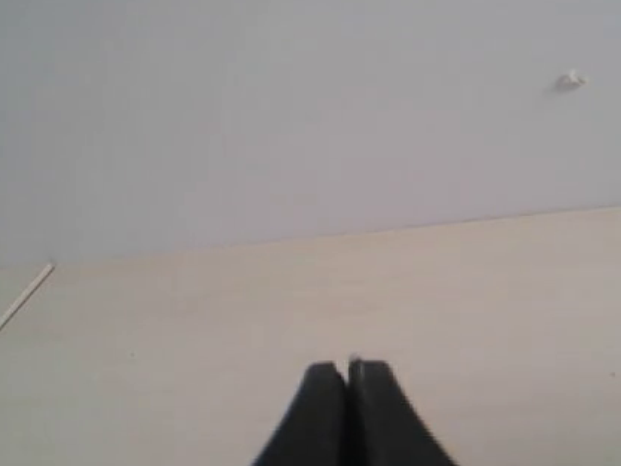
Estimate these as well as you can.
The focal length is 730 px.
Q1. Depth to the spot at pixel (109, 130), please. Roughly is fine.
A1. 0.65 m

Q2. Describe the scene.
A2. A mostly bare, pale beige surface lies in front of a plain grey wall or panel. A thin, light-coloured strip is at the left edge, and a small whitish object is at the upper right. Dark gripper fingers reach in from the bottom.

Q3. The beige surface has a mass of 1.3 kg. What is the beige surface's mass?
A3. 1.3 kg

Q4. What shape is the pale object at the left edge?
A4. Long, thin and straight

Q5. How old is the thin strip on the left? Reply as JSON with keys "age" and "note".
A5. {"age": null, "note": "The strip's age can't be told from the photo."}

